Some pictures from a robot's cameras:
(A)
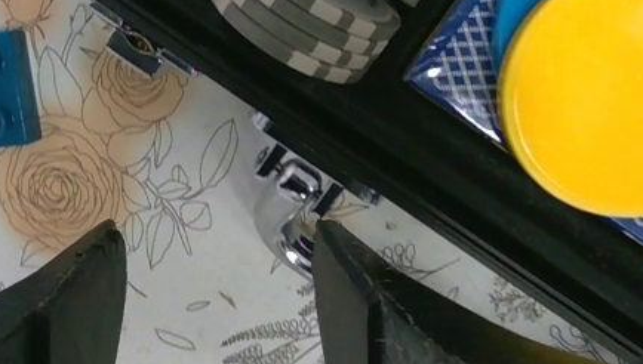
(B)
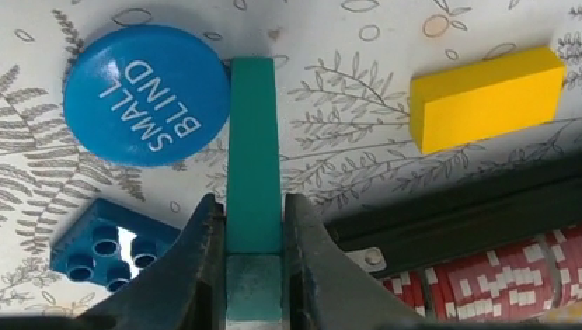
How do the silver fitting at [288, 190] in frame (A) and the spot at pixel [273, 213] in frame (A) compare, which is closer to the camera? The silver fitting at [288, 190] in frame (A).
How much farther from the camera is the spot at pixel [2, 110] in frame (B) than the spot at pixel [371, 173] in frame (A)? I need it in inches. 1.4 inches.
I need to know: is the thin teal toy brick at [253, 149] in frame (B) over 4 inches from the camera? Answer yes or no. Yes.
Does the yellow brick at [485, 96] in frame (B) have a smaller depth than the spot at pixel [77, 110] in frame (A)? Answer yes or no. No.
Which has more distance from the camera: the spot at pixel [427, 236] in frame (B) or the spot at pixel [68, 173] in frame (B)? The spot at pixel [427, 236] in frame (B).
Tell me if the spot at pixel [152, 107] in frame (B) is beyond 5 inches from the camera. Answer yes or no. Yes.
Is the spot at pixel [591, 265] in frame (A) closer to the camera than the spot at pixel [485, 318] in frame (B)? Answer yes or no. Yes.
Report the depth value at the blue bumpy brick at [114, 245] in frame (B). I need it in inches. 8.2 inches.
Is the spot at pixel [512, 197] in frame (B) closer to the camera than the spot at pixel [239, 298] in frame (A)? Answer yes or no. No.
